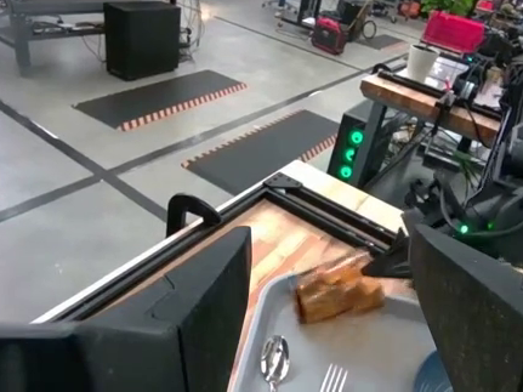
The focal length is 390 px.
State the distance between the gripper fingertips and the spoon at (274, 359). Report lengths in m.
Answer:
roughly 0.432 m
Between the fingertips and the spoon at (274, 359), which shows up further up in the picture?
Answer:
the fingertips
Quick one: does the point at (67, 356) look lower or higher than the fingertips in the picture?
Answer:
lower
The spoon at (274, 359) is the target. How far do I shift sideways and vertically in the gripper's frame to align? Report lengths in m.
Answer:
left: 0.042 m, down: 0.324 m
